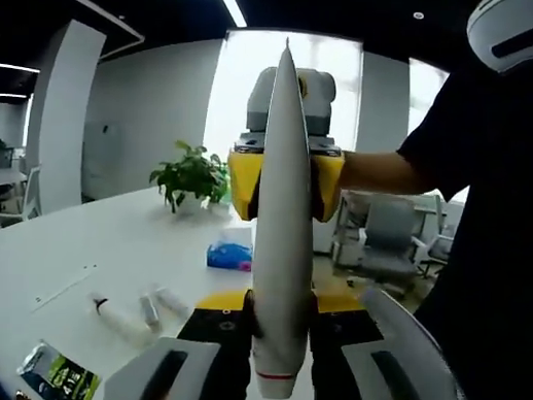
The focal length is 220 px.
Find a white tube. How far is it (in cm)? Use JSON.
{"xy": [283, 235], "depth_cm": 8.8}
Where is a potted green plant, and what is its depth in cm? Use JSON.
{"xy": [194, 178], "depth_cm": 95.2}
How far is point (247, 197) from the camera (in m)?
0.101
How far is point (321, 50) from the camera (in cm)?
224.7
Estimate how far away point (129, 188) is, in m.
2.582
